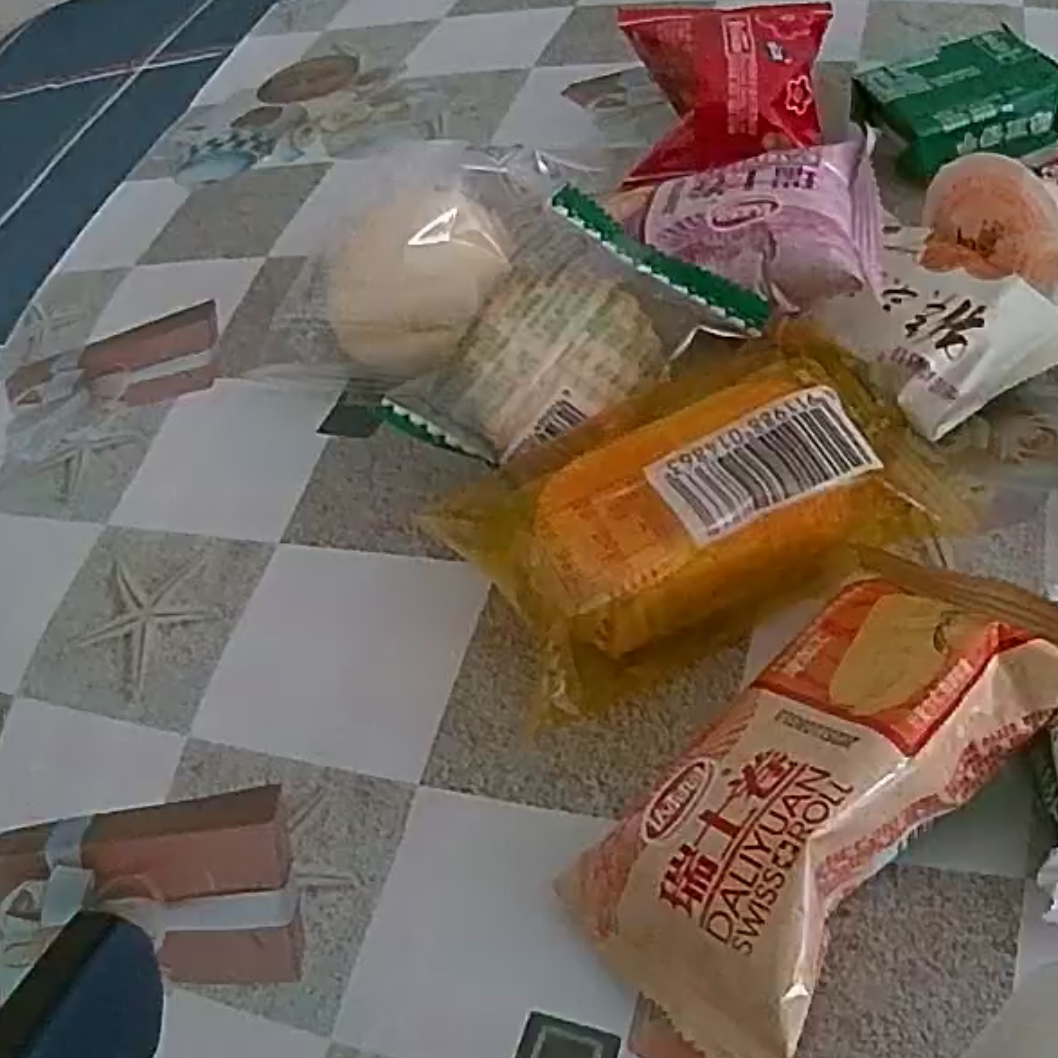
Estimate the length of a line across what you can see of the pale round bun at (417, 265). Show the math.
Physical size ≈ 5.8 cm
Opposite edges: (352, 361), (467, 195)
Size in the image = √((467 − 352)² + (361 − 195)²) = 202 px
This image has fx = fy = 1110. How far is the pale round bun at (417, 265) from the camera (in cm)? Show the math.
Depth = focal length × physical size ÷ size in the image = 1110 × 5.8 ÷ 202 = 31.9 cm
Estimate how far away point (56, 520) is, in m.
0.322
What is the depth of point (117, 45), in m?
0.555
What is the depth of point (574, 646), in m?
0.231
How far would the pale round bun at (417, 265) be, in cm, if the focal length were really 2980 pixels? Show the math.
Depth = focal length × physical size ÷ size in the image = 2980 × 5.8 ÷ 202 = 85.6 cm
